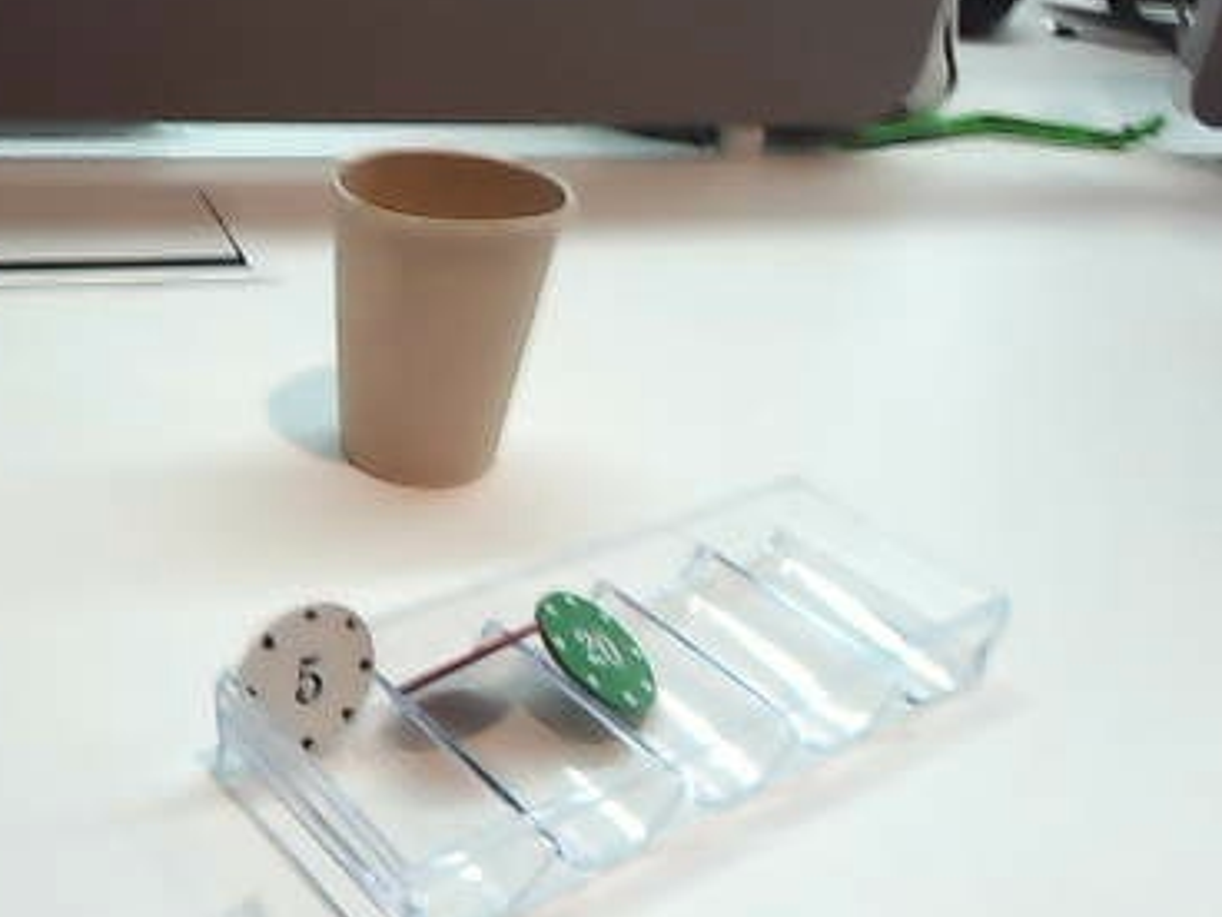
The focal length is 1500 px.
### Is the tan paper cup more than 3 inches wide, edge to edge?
No.

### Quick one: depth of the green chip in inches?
14.9 inches.

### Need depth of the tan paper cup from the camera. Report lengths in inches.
17.4 inches.

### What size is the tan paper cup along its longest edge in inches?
4.3 inches.

